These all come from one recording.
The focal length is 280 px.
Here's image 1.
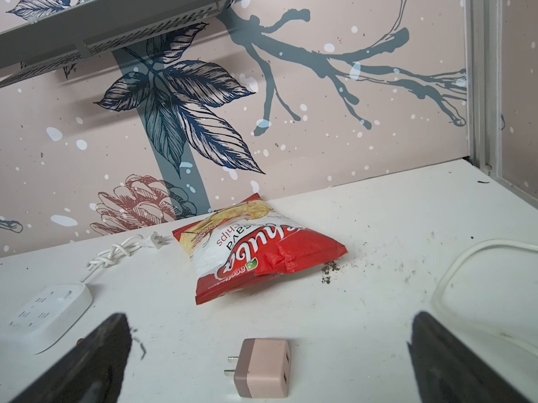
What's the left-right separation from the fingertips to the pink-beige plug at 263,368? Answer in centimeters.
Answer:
Best guess: 0.4 cm left.
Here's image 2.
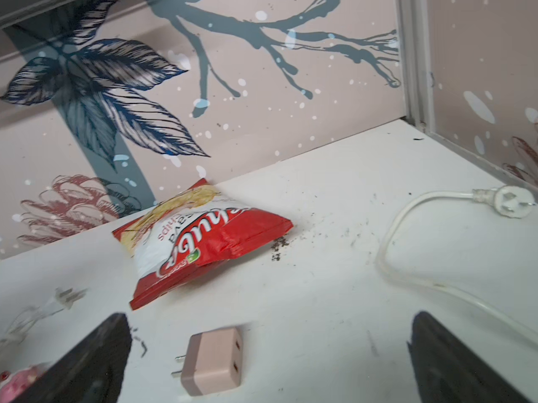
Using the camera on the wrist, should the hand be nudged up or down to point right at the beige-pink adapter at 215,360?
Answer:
The answer is down.
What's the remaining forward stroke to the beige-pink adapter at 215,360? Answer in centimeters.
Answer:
That'd be 8.5 cm.
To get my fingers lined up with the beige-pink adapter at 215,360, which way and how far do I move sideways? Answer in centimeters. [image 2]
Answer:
It comes to 4.5 cm left.
